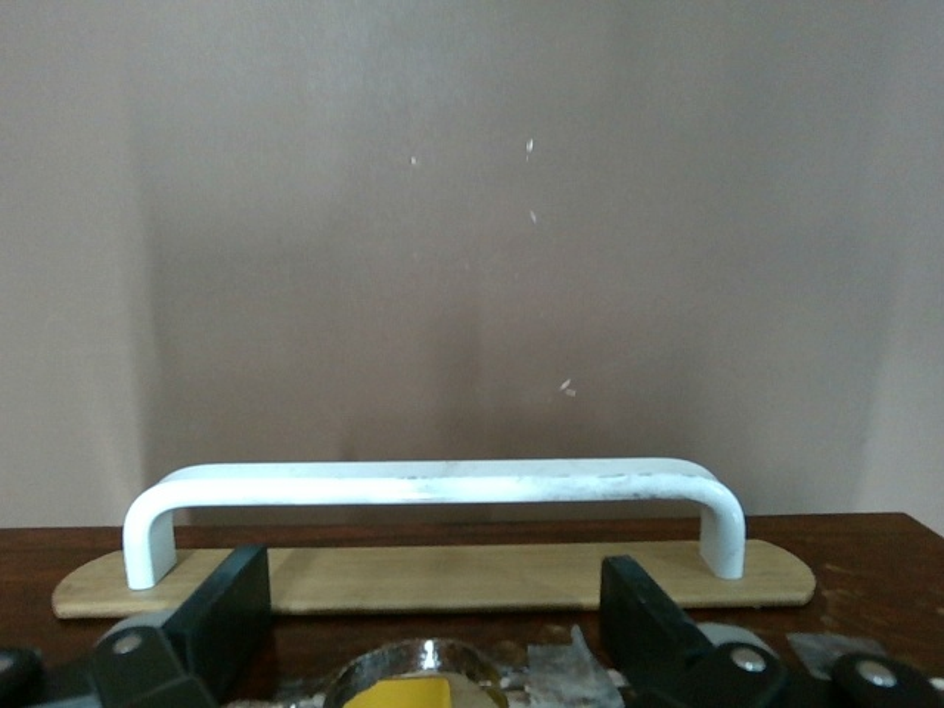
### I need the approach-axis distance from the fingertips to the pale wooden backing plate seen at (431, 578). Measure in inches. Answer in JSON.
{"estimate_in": 0.6}

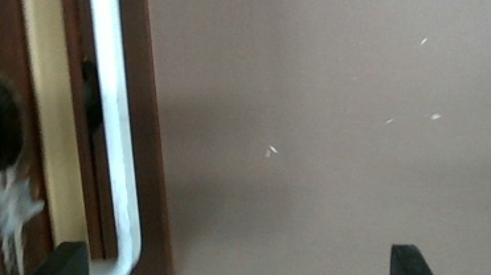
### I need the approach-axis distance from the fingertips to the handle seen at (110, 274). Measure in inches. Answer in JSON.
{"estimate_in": 2.5}

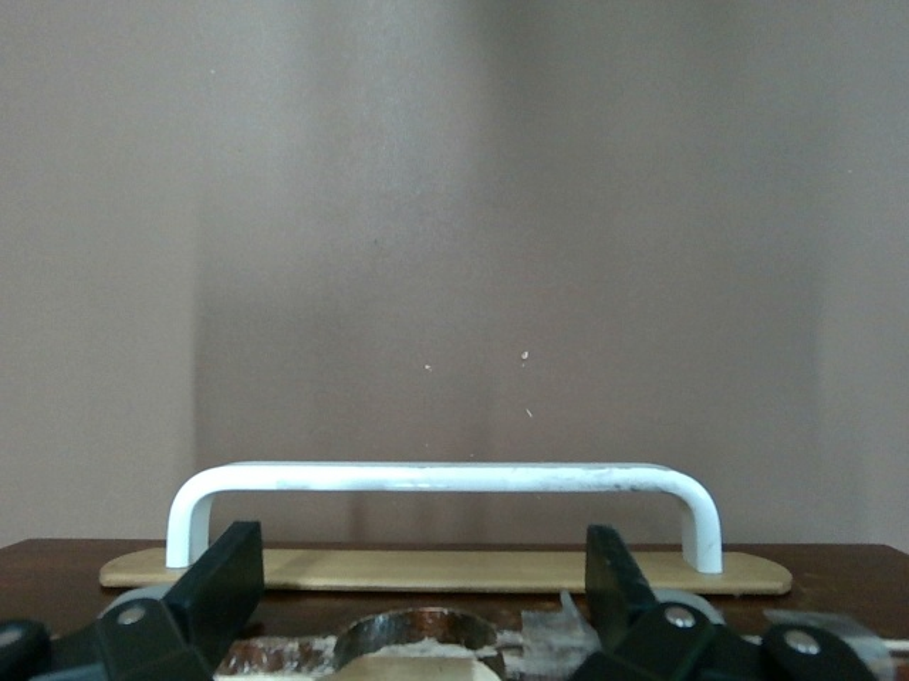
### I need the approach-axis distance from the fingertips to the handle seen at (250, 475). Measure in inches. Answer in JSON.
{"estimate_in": 0.4}

